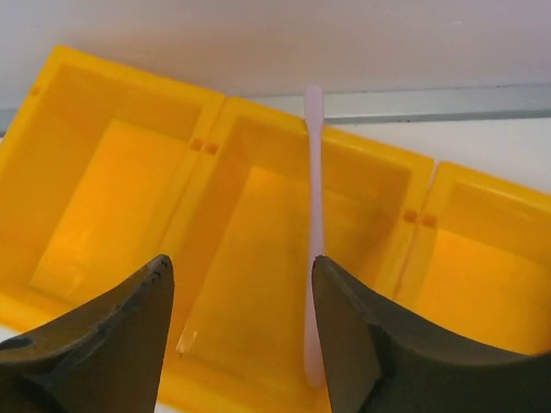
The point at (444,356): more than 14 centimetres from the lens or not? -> no
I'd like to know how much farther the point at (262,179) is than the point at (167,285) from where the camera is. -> 17 centimetres
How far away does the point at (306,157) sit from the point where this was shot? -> 26 centimetres
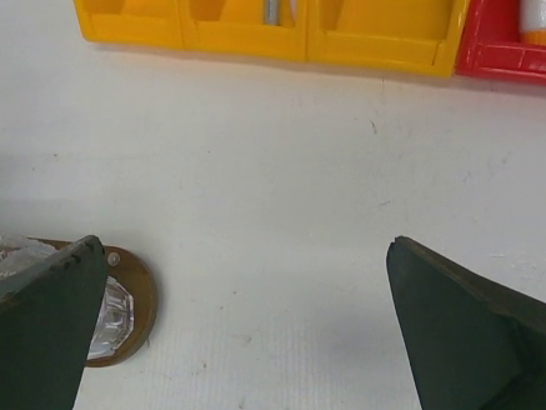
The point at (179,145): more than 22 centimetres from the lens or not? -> yes
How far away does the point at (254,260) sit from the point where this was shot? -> 41 centimetres
